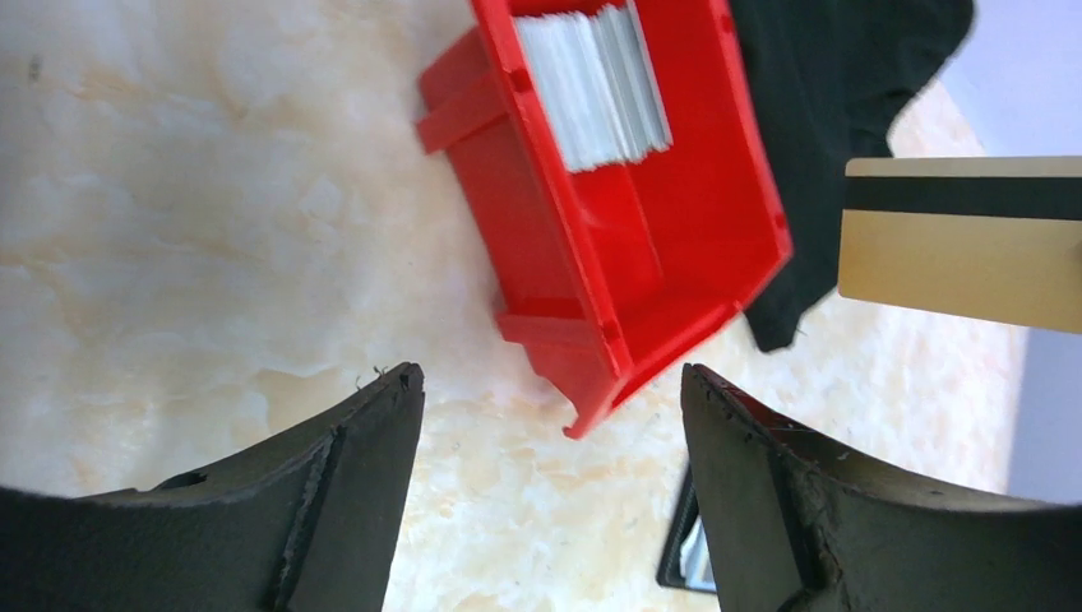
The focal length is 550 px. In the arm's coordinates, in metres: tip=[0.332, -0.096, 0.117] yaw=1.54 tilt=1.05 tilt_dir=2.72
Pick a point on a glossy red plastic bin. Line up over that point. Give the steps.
Glossy red plastic bin: pixel (641, 247)
Spot straight below the gripper: (414, 362)
Error right in the picture ≈ 0.128 m
Error up in the picture ≈ 0.061 m
Picture right, in the arm's axes = (cos(yaw), sin(yaw)) = (cos(1.54), sin(1.54)) = (0.031, 1.000)
Picture up, in the arm's axes = (-sin(yaw), cos(yaw)) = (-1.000, 0.031)
Move = error right × picture right + error up × picture up = 0.128 × (0.031, 1.000) + 0.061 × (-1.000, 0.031) = (-0.057, 0.130) m
Target = tip + move = (0.332, -0.096) + (-0.057, 0.130) = (0.275, 0.034) m
Length of the move = √((-0.057)² + 0.130²) = 0.142 m
Lined up before moving (within 0.02 m)? 0.142 ≥ 0.02, so no
